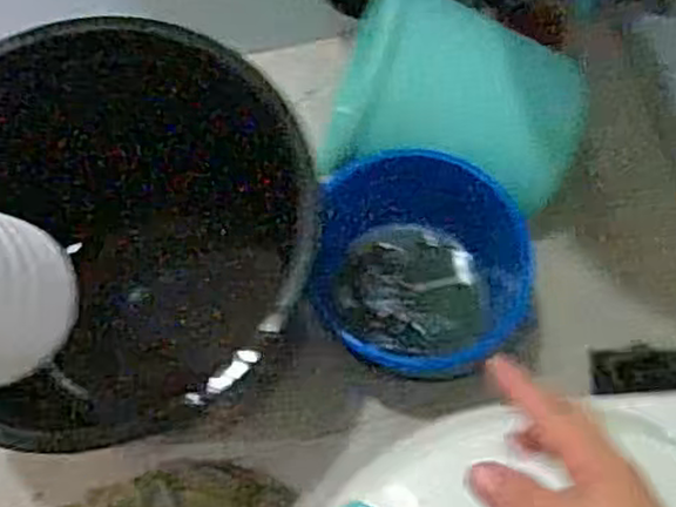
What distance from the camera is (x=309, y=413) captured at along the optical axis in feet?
3.629

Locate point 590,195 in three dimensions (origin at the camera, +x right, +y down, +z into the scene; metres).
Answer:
(0.362, -0.083, 1.140)

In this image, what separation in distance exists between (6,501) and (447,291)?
23.67 inches

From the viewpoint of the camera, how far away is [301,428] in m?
1.105

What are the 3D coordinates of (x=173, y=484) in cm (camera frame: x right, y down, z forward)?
(-20.5, 28.9, 110.0)

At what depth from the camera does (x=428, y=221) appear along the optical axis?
1.086 m

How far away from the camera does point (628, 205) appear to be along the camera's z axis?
1.108 m

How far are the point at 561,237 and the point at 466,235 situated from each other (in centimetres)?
18.9

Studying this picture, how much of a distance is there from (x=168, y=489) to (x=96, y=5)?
663 mm

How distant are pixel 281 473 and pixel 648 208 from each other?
602 mm

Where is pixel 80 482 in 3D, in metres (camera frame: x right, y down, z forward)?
(-0.317, 0.282, 1.093)

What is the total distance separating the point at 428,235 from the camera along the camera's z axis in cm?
108.5

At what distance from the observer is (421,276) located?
109.2cm

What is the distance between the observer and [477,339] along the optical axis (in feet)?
3.509

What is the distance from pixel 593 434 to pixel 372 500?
0.451 meters

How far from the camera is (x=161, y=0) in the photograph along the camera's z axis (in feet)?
3.859

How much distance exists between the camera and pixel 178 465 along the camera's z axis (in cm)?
110.1
